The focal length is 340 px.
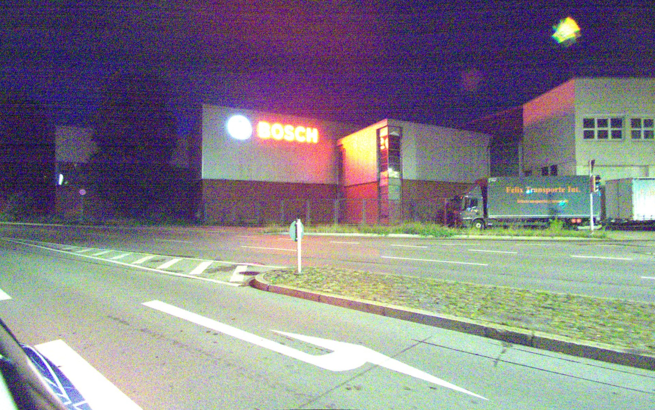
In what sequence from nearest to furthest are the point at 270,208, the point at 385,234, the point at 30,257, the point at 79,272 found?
1. the point at 79,272
2. the point at 30,257
3. the point at 385,234
4. the point at 270,208

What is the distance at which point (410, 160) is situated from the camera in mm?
32214

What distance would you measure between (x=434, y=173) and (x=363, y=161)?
6.96m

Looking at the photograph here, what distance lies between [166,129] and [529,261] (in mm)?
40438

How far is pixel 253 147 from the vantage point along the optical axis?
3578 cm

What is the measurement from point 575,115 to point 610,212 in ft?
24.8

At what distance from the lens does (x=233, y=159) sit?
1370 inches

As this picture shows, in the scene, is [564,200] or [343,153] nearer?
[564,200]

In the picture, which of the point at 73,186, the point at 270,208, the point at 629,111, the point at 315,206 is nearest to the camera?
the point at 629,111

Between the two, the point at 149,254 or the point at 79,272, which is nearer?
the point at 79,272

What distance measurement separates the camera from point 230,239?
17057mm

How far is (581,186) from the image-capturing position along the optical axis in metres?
23.3

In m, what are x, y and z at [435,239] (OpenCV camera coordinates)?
(5.63, 1.73, 16.97)

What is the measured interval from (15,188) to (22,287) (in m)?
52.5

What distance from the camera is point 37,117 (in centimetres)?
4783

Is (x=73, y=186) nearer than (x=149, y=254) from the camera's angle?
No

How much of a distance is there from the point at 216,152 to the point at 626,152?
34958 millimetres

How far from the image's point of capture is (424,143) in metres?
33.1

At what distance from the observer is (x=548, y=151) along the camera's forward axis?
29567 millimetres

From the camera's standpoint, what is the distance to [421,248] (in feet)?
42.0

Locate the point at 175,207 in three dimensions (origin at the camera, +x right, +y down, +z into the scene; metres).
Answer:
(-20.26, 0.44, 47.06)

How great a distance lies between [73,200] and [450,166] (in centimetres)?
4445

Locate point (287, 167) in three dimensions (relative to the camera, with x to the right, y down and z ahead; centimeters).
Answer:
(-381, -385, 3738)
